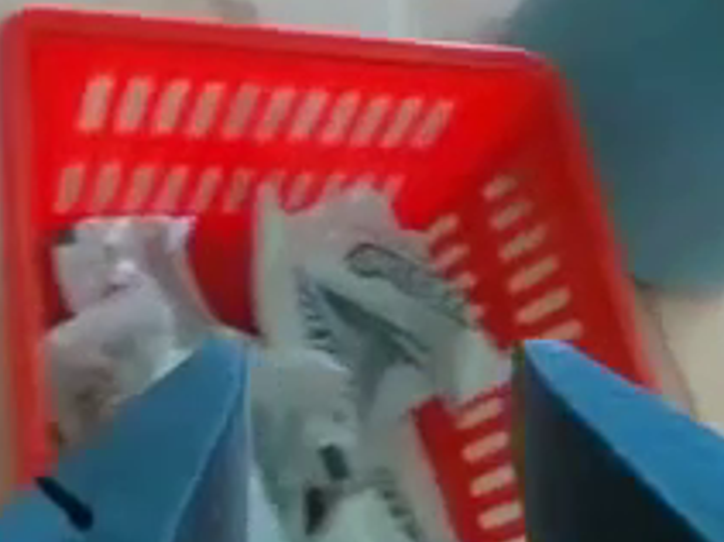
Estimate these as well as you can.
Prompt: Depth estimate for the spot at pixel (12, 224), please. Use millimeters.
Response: 166

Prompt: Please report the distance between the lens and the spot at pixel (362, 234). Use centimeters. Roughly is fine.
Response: 23

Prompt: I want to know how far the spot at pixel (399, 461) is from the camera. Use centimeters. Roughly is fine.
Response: 23

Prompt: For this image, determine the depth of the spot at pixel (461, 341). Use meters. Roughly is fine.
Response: 0.22

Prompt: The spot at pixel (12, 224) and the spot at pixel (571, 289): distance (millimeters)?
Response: 107

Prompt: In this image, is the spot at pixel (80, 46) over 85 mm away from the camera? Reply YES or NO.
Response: YES

